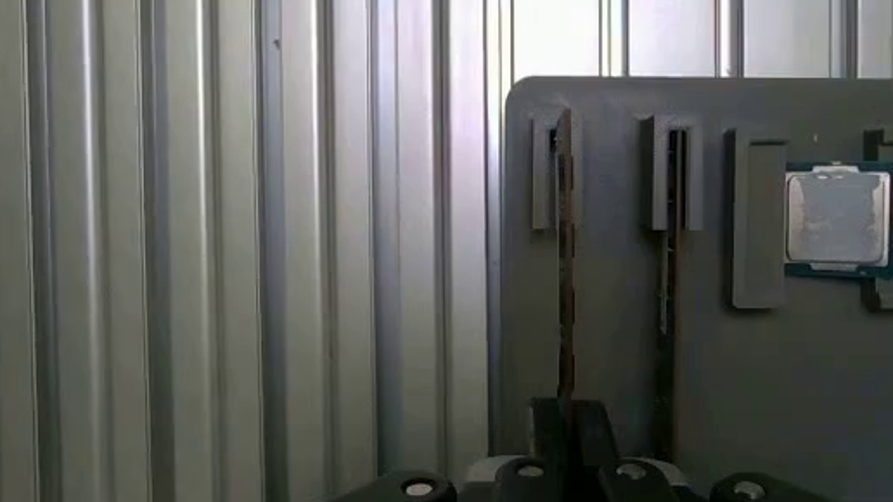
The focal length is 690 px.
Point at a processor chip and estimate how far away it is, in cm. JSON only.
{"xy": [840, 203], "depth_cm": 21.6}
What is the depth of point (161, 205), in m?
0.235
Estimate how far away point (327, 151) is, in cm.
23.3
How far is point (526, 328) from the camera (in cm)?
22.8
